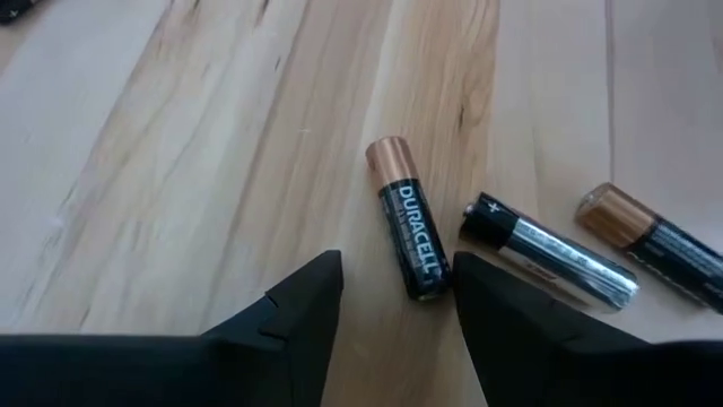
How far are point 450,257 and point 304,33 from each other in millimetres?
102

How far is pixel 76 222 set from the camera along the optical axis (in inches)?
4.53

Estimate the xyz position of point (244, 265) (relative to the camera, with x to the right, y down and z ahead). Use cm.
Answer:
(-3.7, 1.8, 11.3)

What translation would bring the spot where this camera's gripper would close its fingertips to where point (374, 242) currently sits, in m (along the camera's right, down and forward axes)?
(-0.007, -0.008, 0.007)

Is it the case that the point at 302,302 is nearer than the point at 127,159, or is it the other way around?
the point at 302,302

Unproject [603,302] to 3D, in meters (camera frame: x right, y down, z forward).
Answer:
(0.069, 0.028, 0.105)

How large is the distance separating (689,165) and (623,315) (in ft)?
0.21

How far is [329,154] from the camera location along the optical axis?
12.7cm

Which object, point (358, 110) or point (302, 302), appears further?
point (358, 110)

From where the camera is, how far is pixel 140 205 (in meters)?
0.12

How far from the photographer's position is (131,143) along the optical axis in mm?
125

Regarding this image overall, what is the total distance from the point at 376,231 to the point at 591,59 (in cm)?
11.3

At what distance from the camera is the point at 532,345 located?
0.06m

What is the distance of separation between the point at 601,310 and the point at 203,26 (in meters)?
0.17

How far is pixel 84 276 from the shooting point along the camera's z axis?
110mm

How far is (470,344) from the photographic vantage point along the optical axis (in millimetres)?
93

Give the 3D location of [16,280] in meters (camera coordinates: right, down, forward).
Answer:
(-0.104, 0.022, 0.108)

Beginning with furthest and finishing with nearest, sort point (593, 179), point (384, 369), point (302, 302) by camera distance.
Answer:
1. point (593, 179)
2. point (384, 369)
3. point (302, 302)

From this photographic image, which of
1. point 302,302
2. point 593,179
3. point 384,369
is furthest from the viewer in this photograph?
point 593,179

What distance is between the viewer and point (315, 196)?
0.12m

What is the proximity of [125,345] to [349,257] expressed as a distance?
0.08 meters

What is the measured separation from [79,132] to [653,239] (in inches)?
7.45

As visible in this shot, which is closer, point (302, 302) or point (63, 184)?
point (302, 302)

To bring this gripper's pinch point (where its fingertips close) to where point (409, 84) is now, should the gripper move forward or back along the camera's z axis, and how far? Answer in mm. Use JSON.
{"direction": "forward", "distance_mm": 28}

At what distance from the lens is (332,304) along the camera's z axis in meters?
0.09

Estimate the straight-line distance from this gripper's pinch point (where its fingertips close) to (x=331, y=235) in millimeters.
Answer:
24

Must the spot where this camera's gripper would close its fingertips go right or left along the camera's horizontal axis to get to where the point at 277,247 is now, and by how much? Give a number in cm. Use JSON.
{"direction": "left", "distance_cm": 3.8}
